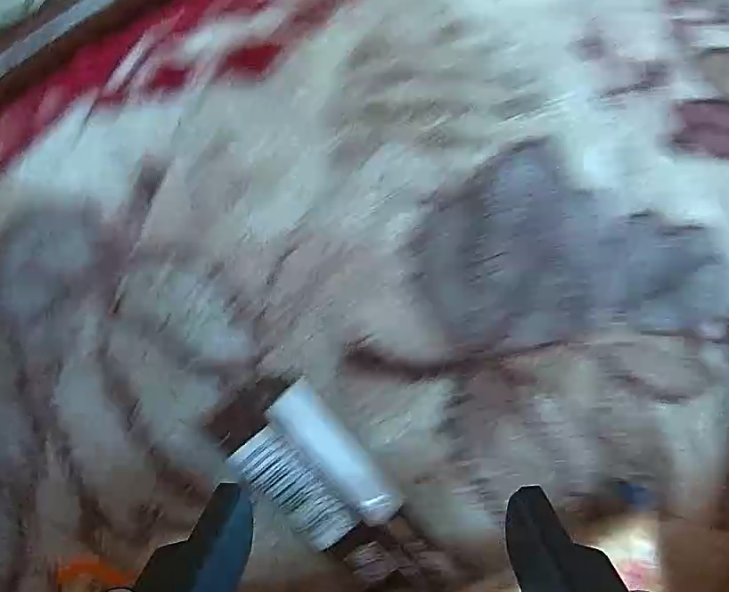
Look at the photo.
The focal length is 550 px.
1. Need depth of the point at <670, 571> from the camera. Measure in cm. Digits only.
13.4
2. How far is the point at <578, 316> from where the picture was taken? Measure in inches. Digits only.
6.3
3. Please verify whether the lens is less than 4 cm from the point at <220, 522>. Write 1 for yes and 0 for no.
0
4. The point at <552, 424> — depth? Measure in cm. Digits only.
14.7
